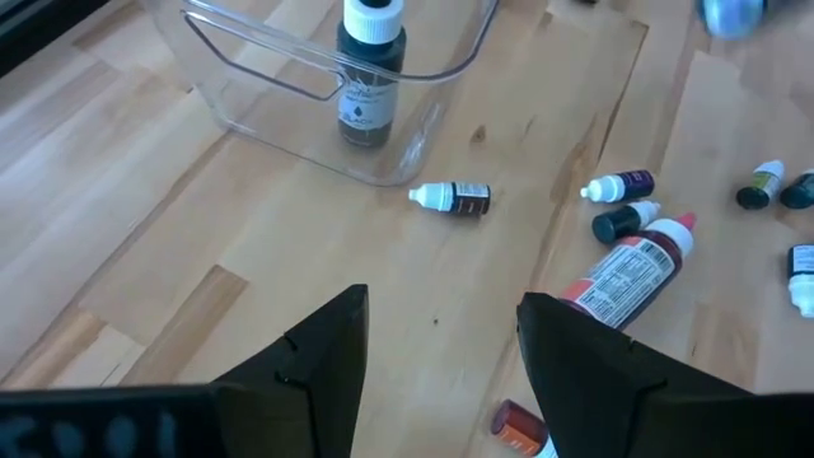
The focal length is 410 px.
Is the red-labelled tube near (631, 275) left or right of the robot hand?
right
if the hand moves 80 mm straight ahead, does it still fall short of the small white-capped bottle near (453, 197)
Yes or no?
yes
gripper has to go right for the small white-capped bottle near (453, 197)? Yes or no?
yes
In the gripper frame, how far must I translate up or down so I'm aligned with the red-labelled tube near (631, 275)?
down by 42 mm
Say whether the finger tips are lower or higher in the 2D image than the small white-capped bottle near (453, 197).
lower
